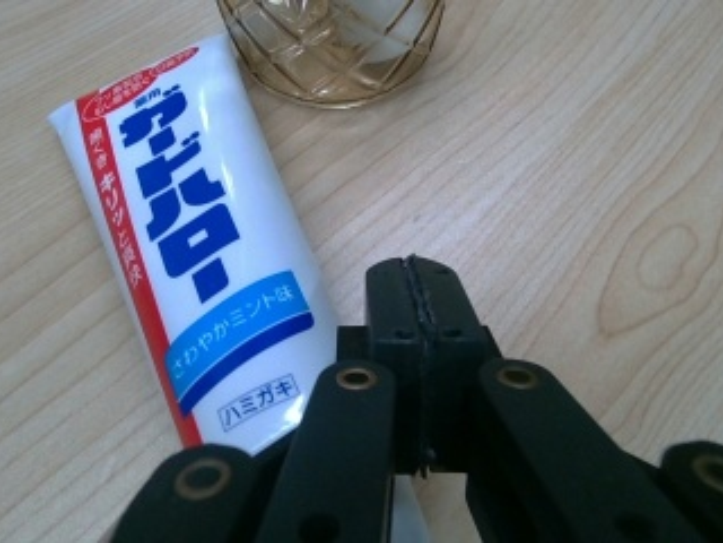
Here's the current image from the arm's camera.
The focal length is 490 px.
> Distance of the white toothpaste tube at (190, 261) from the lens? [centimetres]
It's roughly 11.1 centimetres from the lens.
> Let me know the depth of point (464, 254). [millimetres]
It's roughly 141 millimetres from the lens.
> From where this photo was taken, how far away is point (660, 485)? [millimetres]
Close to 58 millimetres.
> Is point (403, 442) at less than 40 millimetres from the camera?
no
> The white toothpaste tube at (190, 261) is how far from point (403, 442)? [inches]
Straight line: 2.5 inches.
